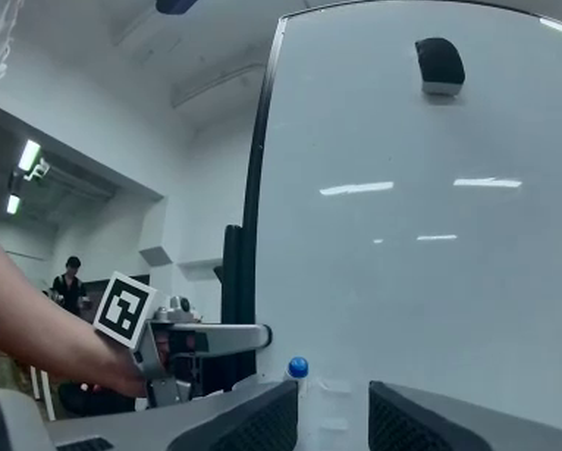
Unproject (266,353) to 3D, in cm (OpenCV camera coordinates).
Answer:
(-2.1, 13.8, 22.0)

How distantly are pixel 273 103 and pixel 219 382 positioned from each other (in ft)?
1.275

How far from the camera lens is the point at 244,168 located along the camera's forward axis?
7.208 ft

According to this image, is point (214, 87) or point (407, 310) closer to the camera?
point (407, 310)

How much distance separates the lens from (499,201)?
0.552ft

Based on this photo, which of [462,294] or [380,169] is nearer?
[462,294]

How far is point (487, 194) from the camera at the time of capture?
17.6cm

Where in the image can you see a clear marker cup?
(308, 429)

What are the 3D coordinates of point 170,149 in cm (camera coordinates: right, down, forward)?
(-123.1, -86.8, 247.4)

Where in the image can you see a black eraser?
(439, 65)

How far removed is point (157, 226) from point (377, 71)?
7.856ft

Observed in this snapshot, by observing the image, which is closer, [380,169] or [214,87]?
[380,169]

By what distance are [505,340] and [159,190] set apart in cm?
266.6

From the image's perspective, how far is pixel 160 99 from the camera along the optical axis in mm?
2362

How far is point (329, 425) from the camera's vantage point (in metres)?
0.165

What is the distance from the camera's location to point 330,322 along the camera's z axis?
0.202m

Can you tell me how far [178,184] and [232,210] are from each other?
856 mm

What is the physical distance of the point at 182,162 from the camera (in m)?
2.583

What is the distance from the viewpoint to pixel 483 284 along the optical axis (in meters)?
0.152
